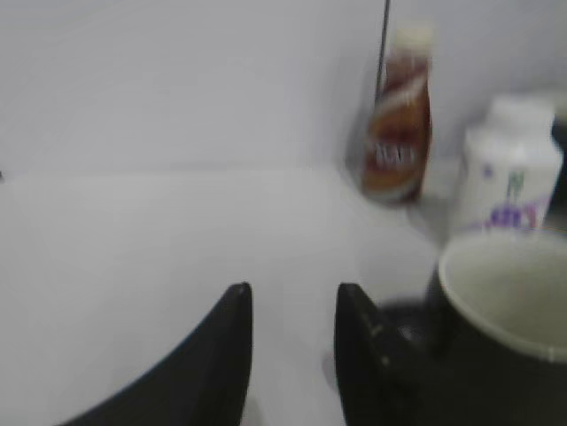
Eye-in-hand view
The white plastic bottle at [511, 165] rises 11.6 cm from the table.
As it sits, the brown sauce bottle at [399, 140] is 14.7 cm tall.
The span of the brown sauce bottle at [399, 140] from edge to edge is 4.7 cm.
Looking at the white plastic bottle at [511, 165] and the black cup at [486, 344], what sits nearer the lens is the black cup.
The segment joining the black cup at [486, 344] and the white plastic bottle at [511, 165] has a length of 15.2 cm.
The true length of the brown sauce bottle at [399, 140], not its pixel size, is 14.7 cm.
